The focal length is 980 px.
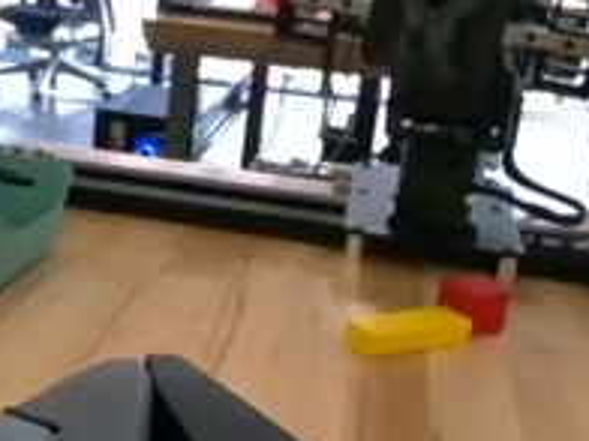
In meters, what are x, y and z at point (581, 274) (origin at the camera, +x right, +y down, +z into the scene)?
(0.198, 0.039, 0.771)

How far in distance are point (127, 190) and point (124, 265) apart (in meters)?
0.127

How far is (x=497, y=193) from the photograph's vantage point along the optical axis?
807 mm

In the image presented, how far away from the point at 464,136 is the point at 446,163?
0.90 inches

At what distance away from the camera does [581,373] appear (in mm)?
619

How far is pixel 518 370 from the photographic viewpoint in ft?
2.000

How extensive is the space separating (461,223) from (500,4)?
0.229 meters

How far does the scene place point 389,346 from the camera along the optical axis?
1.968ft

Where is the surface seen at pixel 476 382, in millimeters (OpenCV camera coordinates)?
(96, 91, 583)

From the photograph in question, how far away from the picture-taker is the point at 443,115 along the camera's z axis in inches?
29.46

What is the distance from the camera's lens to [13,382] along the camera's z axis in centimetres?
49.6

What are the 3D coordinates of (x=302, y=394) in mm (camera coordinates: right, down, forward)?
(1, 93, 536)

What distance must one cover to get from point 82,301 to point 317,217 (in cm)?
24.0

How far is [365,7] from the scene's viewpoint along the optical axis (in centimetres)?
60.8

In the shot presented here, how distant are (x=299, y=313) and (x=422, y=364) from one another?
8.5 cm

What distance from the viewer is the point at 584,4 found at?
610 mm

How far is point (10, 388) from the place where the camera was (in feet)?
1.604
